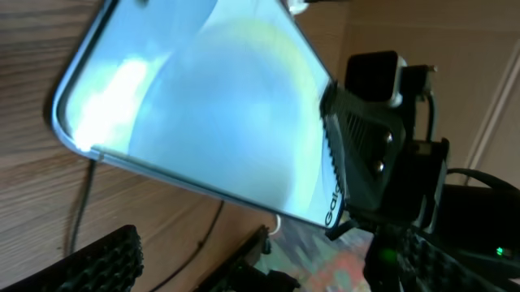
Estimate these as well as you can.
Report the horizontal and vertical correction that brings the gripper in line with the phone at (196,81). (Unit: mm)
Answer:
left: 17 millimetres; up: 56 millimetres
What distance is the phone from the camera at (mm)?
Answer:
74 millimetres
